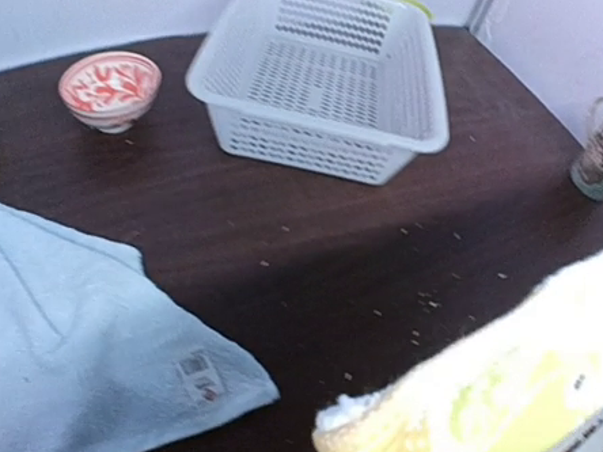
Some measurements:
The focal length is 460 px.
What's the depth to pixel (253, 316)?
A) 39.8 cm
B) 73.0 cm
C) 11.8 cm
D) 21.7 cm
A)
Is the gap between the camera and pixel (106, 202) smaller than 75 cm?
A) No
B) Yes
B)
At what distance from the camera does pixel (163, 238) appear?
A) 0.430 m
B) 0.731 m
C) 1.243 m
A)
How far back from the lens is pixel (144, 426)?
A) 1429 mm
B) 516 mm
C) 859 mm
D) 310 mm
D)
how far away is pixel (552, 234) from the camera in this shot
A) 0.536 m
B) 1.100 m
A)
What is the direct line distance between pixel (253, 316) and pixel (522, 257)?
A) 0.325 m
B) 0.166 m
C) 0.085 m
A)
